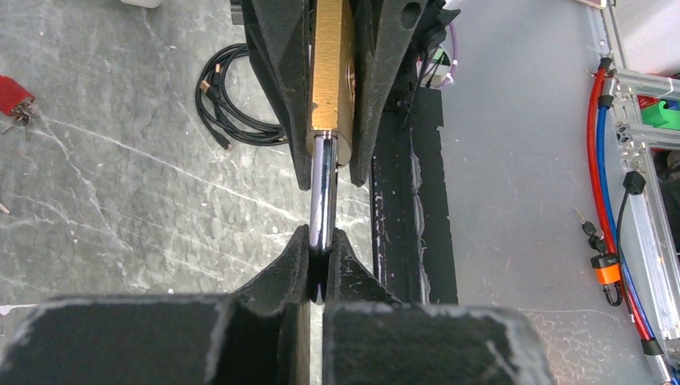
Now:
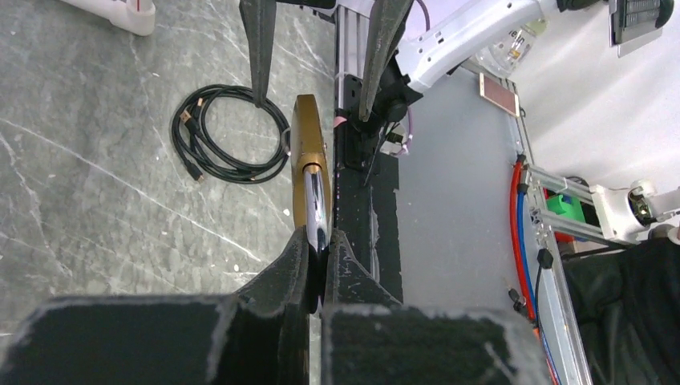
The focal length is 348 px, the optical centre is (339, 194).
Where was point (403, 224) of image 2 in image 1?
[450, 165]
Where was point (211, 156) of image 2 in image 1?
[236, 122]
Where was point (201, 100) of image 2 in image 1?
[219, 66]
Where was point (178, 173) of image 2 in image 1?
[208, 145]
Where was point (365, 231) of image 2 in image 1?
[406, 177]
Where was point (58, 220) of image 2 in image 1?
[112, 204]
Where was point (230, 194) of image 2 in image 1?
[261, 158]
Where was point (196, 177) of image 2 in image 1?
[225, 146]
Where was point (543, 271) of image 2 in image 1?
[630, 197]
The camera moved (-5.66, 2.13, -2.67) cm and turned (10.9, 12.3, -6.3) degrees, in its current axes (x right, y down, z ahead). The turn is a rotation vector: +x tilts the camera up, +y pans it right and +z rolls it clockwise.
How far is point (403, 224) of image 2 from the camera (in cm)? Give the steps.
Match in image 1: (450, 165)
Lens distortion: small
Without the rotation = (450, 165) rotated by (-10.9, -12.3, 6.3) degrees = (371, 239)
Parallax in x = 371 - 403 = -32 px
Pixels from centre = 371 - 339 = 32 px
Depth = (focal length · move right - pixels from centre · move ahead) / parallax = (348 · (-5.66) - 32 · (-2.67)) / (-32) = (-1969.68 - (-85.44)) / (-32) = -1884.24 / (-32) = 58.9 cm
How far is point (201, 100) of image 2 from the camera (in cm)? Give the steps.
Match in image 1: (219, 66)
Lens distortion: small
Without the rotation = (219, 66) rotated by (-10.9, -12.3, 6.3) degrees = (150, 112)
Parallax in x = 150 - 201 = -51 px
Pixels from centre = 150 - 339 = -189 px
Depth = (focal length · move right - pixels from centre · move ahead) / parallax = (348 · (-5.66) - (-189) · (-2.67)) / (-51) = (-1969.68 - 504.63) / (-51) = -2474.31 / (-51) = 48.5 cm
